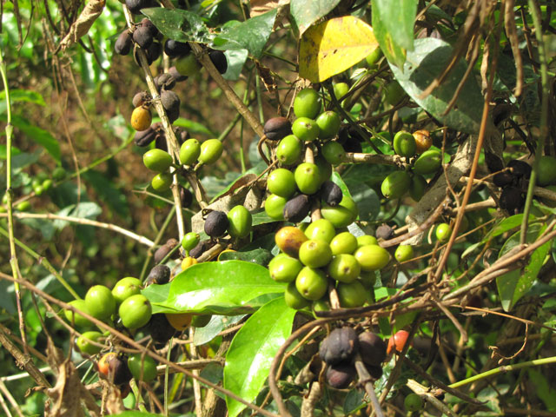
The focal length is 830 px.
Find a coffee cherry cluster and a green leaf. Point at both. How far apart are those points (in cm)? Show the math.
Coffee cherry cluster: at (326, 265), depth ≈ 32.7 cm
Green leaf: at (221, 287), depth ≈ 36.6 cm
Difference across the image ≈ 4.6 cm
Depth difference = 36.6 − 32.7 = 3.9 cm
Distance = √(difference across the image² + depth difference²) = √(4.6² + 3.9²) = 6.0 cm
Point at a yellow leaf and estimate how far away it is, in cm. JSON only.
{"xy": [334, 47], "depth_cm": 37.1}
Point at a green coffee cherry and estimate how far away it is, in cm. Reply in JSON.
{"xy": [284, 268], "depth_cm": 32.8}
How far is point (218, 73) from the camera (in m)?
0.422
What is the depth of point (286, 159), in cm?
37.1
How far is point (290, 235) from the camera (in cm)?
33.3
